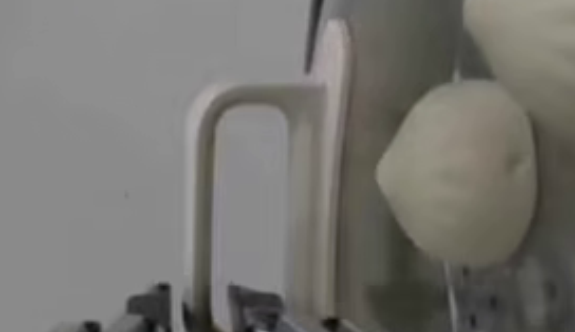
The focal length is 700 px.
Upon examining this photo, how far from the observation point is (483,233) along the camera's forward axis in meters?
0.277

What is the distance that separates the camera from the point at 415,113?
0.300m

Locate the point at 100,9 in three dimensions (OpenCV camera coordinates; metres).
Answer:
(-0.141, -0.118, 0.506)

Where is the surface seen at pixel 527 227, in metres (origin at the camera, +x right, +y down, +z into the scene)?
(0.088, 0.023, 0.282)

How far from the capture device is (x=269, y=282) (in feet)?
1.875

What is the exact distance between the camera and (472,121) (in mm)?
280

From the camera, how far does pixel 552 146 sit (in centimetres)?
26.8

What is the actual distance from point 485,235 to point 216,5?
31.1 cm

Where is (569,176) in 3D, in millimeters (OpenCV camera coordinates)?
(97, 3, 263)

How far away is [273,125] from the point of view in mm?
546

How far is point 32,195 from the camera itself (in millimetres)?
526

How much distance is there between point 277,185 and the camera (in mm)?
557

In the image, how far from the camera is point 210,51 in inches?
20.74
